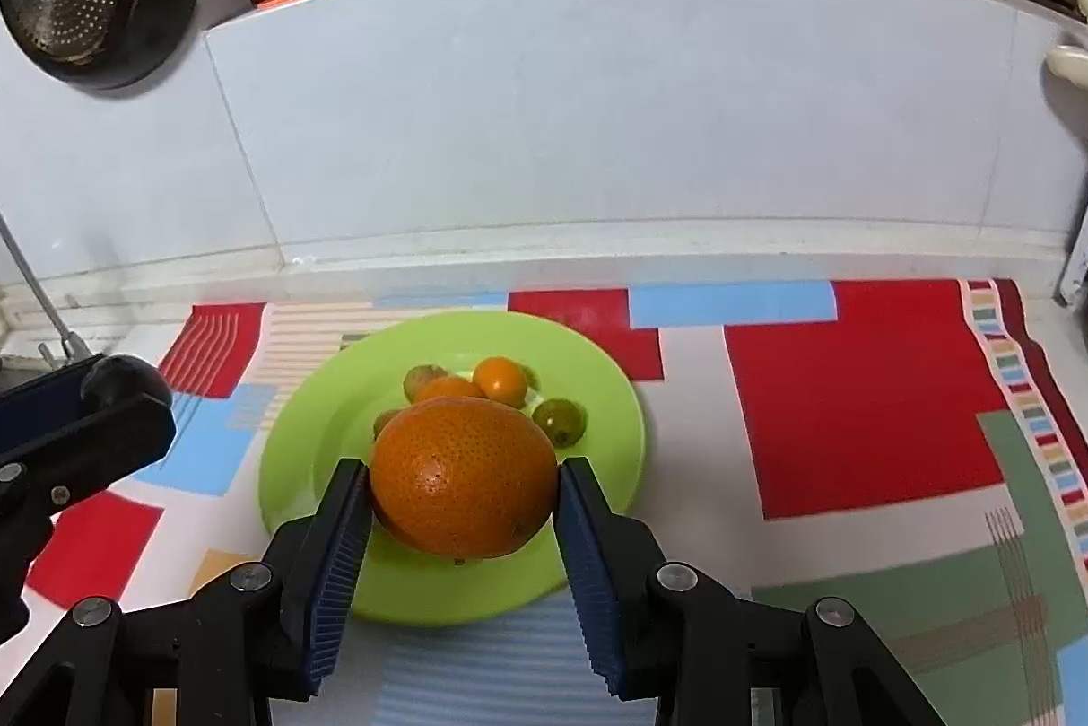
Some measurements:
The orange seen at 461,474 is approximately 3.8cm in width.
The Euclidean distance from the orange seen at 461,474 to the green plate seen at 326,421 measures 24.7cm.
